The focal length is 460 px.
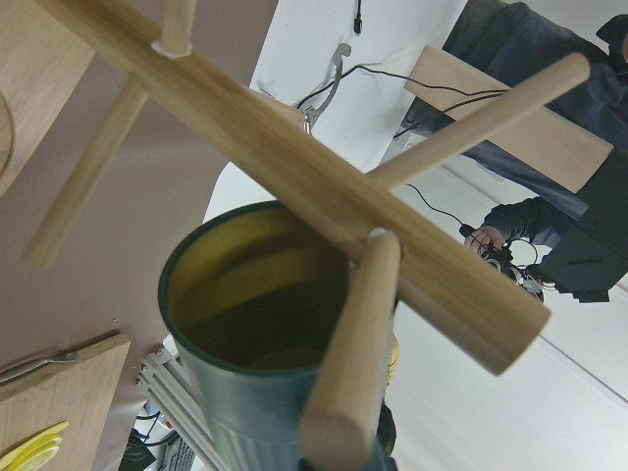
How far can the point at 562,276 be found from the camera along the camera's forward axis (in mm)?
876

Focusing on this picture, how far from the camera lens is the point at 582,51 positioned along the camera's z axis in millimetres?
1148

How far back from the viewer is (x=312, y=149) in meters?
0.158

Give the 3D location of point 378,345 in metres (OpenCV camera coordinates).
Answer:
(0.013, 0.022, 0.095)

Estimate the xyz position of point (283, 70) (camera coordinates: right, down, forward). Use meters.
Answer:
(-0.043, -0.229, 0.622)

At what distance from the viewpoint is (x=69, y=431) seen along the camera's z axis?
0.542 m

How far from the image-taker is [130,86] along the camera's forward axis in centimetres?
18.1

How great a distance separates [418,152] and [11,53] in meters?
0.224

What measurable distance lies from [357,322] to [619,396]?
2.534m

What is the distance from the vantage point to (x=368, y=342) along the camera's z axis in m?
0.094

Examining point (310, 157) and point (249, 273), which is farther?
point (249, 273)

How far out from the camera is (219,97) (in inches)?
6.64

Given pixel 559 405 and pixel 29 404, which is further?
pixel 559 405

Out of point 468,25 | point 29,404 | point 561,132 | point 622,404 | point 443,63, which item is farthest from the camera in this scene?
point 622,404

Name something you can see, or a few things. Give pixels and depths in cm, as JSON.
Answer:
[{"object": "peg", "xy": [353, 344], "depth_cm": 9.3}]

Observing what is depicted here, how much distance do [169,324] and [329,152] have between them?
7.8cm

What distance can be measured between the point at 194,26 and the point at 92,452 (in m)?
0.582

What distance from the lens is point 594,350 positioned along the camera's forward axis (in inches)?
83.42
